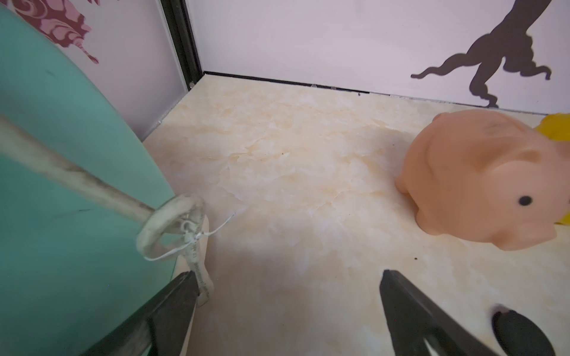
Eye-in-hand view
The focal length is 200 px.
Prompt: What's the depth of the peach pig located at (481, 181) in this frame? I need it in inches.
Response: Approx. 5.7 in

Prompt: Looking at this photo, what's the depth of point (499, 180)? I need it in inches.
Response: Approx. 5.5 in

Prompt: How much distance separates the camera from point (451, 68)? I need it in inches.
Response: Approx. 15.4 in

Prompt: Would point (335, 265) be farther from the viewpoint than point (117, 273)? Answer yes or no.
Response: Yes

